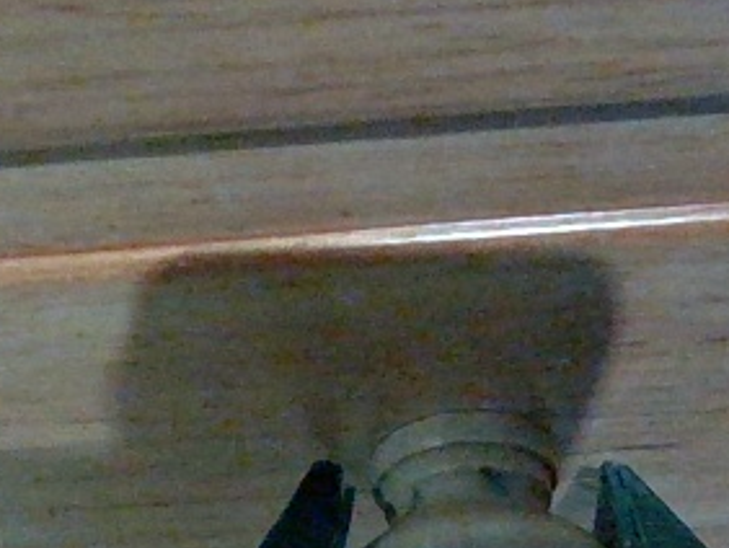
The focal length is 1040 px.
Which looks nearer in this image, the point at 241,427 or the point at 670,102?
the point at 670,102

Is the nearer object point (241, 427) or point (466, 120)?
point (466, 120)

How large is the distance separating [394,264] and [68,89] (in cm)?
2.8

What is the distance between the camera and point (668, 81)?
67 millimetres

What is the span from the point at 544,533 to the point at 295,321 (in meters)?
0.027

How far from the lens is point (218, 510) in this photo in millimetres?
109

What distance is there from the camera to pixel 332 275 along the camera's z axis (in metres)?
0.081

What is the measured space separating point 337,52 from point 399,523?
42mm

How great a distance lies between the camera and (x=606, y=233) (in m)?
0.078

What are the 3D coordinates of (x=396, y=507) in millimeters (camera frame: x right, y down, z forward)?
(3, 21, 93)

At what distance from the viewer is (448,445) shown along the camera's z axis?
3.68 inches

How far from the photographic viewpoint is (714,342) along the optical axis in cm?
8.9

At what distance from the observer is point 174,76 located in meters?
0.066

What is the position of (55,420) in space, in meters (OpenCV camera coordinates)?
(-0.028, 0.013, 0.095)

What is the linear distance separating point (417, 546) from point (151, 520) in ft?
0.125

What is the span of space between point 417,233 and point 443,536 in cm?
2.6

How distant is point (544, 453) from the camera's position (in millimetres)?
96

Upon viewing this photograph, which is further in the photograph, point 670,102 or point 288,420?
point 288,420

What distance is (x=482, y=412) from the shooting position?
3.75 inches

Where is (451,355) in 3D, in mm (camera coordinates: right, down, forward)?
(8, 7, 89)
